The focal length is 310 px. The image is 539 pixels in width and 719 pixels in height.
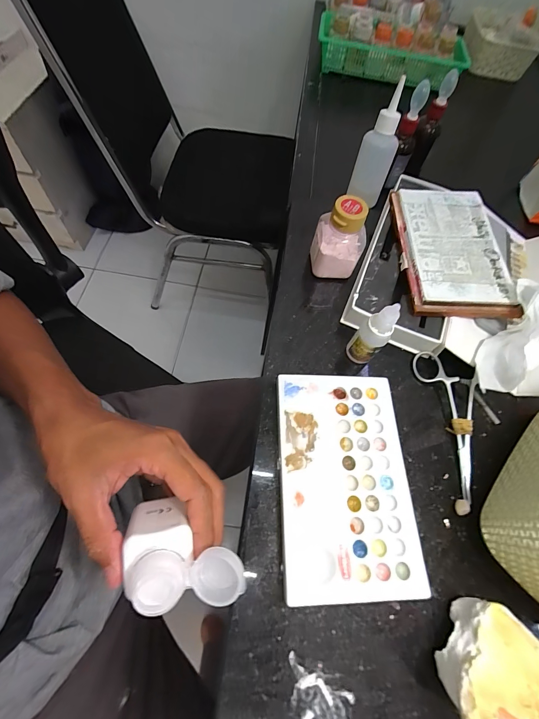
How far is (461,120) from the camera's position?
828mm

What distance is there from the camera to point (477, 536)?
22.9 centimetres

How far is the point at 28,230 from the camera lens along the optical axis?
48.5 centimetres

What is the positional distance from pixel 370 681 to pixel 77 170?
4.554 feet

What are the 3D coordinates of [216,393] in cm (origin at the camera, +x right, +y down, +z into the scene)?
(-8.7, 5.6, 51.9)

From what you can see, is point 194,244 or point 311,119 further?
point 194,244

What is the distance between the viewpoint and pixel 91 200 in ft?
3.890

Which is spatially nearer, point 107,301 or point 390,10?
point 390,10

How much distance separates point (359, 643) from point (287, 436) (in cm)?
13.4

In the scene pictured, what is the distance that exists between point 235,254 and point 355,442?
0.741m

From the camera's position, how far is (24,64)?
38.72 inches

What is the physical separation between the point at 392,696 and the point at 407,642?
2.8 cm

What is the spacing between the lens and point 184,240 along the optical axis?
2.780 feet

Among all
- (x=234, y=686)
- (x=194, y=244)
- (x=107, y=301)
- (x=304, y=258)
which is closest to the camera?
(x=234, y=686)

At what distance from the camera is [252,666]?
0.188m

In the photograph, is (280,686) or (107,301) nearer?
(280,686)

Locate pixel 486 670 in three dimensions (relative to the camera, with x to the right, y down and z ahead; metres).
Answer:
(0.121, 0.173, 0.175)

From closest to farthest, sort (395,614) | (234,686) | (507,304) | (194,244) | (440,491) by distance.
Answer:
(234,686) → (395,614) → (440,491) → (507,304) → (194,244)

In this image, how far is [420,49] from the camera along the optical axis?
609 mm

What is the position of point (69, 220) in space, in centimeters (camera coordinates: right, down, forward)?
(-72.8, -50.8, 114.3)

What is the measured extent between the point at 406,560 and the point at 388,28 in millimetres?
871

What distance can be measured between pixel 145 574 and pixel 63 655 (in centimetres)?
25.1

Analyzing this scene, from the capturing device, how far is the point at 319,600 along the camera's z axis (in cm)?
19.6
